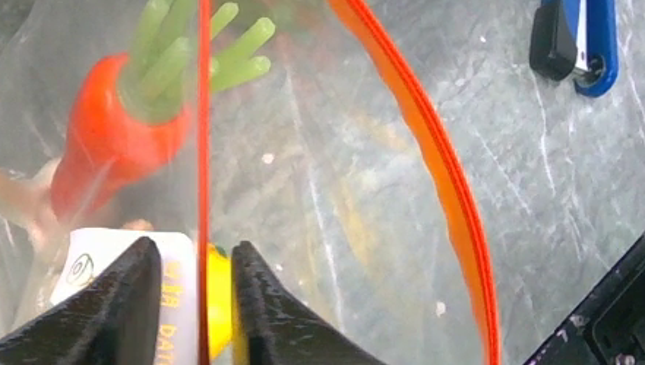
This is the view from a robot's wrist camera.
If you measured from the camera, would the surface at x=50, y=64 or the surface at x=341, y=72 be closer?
surface at x=50, y=64
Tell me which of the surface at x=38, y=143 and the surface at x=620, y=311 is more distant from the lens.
surface at x=620, y=311
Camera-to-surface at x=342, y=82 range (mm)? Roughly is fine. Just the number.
438
